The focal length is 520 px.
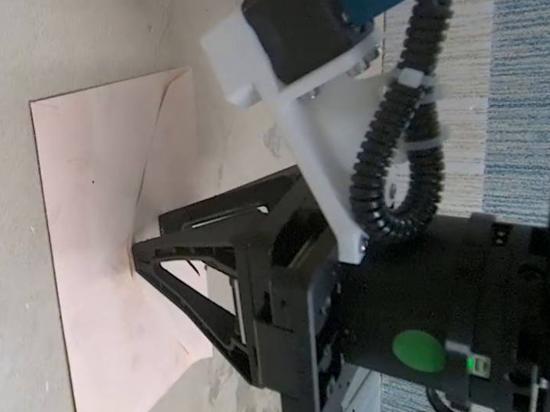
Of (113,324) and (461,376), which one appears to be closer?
(461,376)

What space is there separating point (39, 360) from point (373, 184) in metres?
0.140

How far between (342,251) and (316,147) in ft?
0.125

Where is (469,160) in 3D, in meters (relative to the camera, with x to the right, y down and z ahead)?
(0.215, -0.053, 0.726)

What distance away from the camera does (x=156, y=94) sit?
25.7 centimetres

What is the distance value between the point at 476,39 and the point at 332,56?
22.83 inches

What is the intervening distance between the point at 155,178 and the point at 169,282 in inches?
1.98

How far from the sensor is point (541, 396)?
0.629 feet

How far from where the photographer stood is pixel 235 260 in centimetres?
20.8

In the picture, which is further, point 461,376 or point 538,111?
point 538,111

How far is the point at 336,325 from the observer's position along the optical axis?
210 millimetres

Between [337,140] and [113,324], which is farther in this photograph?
[113,324]

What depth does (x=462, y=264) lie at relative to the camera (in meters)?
0.199

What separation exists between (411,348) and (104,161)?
0.136 metres

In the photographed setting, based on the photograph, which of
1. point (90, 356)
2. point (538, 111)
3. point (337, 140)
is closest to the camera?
point (337, 140)

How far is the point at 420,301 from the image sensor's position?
19.9cm

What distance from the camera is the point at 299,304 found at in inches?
7.54

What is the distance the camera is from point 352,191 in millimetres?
187

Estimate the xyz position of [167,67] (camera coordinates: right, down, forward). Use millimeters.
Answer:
(-56, -67, 265)

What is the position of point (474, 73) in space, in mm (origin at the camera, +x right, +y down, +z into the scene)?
(216, -147, 709)

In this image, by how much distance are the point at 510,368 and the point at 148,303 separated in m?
0.150

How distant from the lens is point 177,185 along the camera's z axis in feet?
0.929

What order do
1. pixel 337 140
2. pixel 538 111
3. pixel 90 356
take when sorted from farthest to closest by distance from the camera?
pixel 538 111, pixel 90 356, pixel 337 140
